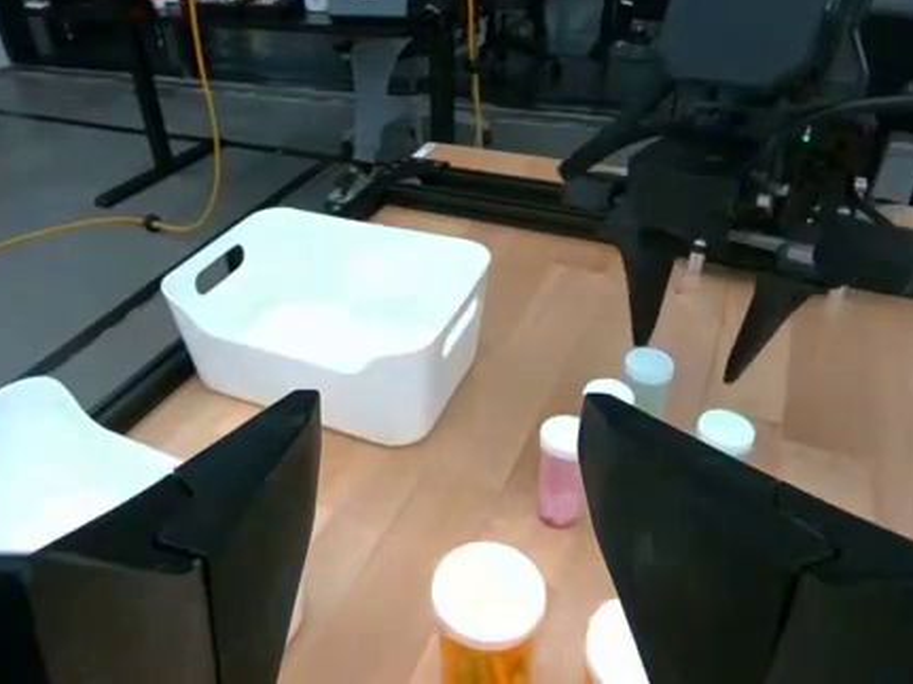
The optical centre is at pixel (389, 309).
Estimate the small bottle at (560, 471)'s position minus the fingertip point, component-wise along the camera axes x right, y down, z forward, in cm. (7.8, 6.4, 24.3)
